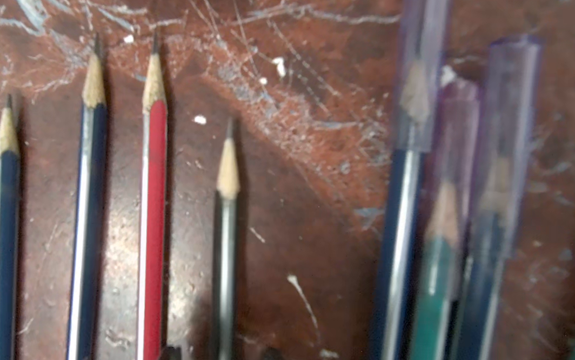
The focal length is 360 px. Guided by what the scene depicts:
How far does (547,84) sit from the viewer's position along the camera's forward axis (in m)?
0.10

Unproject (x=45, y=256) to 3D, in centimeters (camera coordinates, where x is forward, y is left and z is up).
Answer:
(10.3, 7.5, -2.2)

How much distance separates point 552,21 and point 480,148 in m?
0.03

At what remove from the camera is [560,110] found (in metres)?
0.10

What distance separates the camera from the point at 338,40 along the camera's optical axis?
3.85 inches

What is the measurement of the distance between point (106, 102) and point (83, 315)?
5.9 cm

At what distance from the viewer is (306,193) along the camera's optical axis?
0.332 feet

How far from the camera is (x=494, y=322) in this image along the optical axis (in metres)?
0.10

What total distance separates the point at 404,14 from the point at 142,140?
0.07m

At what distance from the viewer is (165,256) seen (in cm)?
10.3

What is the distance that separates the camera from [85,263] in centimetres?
9.8

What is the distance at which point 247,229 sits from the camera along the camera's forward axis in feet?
0.34

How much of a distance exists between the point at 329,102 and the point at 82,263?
0.08 m

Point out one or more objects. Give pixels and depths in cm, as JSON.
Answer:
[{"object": "dark grey pencil", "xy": [224, 265], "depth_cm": 10.1}]

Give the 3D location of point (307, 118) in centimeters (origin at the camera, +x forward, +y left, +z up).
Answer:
(9.9, -0.5, 1.5)
